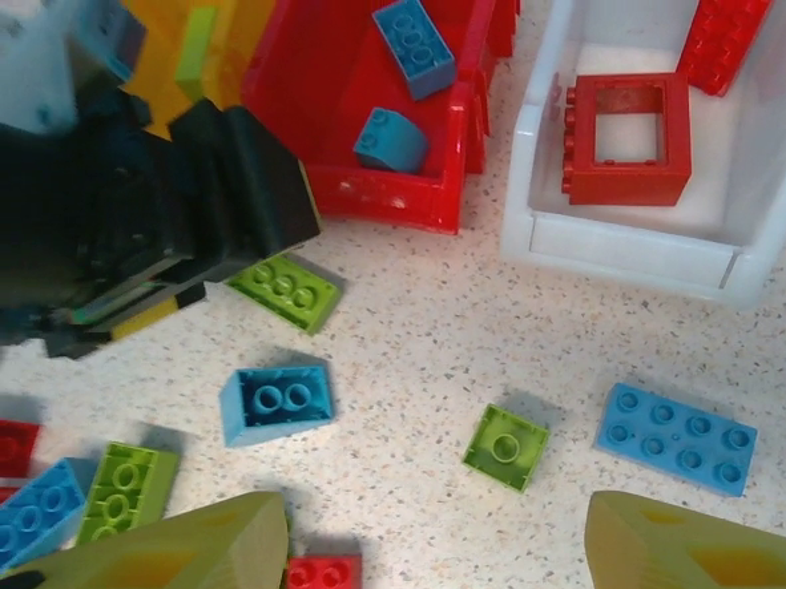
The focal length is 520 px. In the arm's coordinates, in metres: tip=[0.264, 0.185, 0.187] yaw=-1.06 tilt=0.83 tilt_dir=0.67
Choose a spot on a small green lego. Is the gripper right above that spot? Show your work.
Small green lego: at (506, 448)
Where the gripper would land: (495, 519)
Error right in the picture ~ 0.008 m
Error up in the picture ~ 0.032 m
Picture right, in the arm's axes = (cos(yaw), sin(yaw)) = (cos(-1.06), sin(-1.06)) = (0.489, -0.872)
Picture up, in the arm's axes = (-sin(yaw), cos(yaw)) = (0.872, 0.489)
Move = error right * picture right + error up * picture up = 0.008 * (0.489, -0.872) + 0.032 * (0.872, 0.489) = (0.032, 0.009) m
Target = tip + move = (0.264, 0.185) + (0.032, 0.009) = (0.296, 0.194) m
Distance to move = sqrt(0.032**2 + 0.009**2) = 0.033 m
Lined up (within 0.02 m)? 0.033 >= 0.02, so no
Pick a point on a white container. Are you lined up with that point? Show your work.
White container: at (770, 161)
Where the gripper would land: (495, 519)
Error right in the picture ~ 0.132 m
Error up in the picture ~ 0.146 m
Picture right, in the arm's axes = (cos(yaw), sin(yaw)) = (cos(-1.06), sin(-1.06)) = (0.489, -0.872)
Picture up, in the arm's axes = (-sin(yaw), cos(yaw)) = (0.872, 0.489)
Move = error right * picture right + error up * picture up = 0.132 * (0.489, -0.872) + 0.146 * (0.872, 0.489) = (0.192, -0.044) m
Target = tip + move = (0.264, 0.185) + (0.192, -0.044) = (0.456, 0.141) m
Distance to move = sqrt(0.192**2 + (-0.044)**2) = 0.197 m
Lined up (within 0.02 m)? 0.197 >= 0.02, so no
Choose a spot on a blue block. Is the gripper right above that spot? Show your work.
Blue block: at (277, 402)
Where the gripper would land: (495, 519)
Error right in the picture ~ -0.108 m
Error up in the picture ~ 0.058 m
Picture right, in the arm's axes = (cos(yaw), sin(yaw)) = (cos(-1.06), sin(-1.06)) = (0.489, -0.872)
Picture up, in the arm's axes = (-sin(yaw), cos(yaw)) = (0.872, 0.489)
Move = error right * picture right + error up * picture up = -0.108 * (0.489, -0.872) + 0.058 * (0.872, 0.489) = (-0.002, 0.123) m
Target = tip + move = (0.264, 0.185) + (-0.002, 0.123) = (0.262, 0.308) m
Distance to move = sqrt((-0.002)**2 + 0.123**2) = 0.123 m
Lined up (within 0.02 m)? 0.123 >= 0.02, so no
